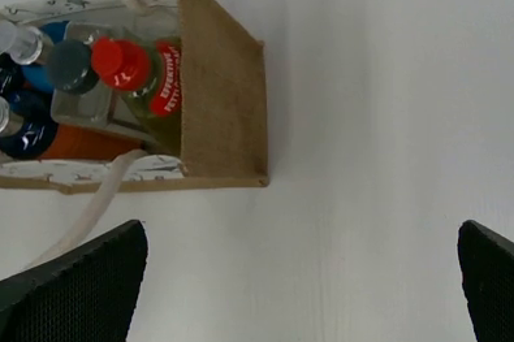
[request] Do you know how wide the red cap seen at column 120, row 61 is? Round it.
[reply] I'd estimate 0.03 m.
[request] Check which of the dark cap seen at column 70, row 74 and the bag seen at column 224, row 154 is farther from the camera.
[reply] My answer is the bag.
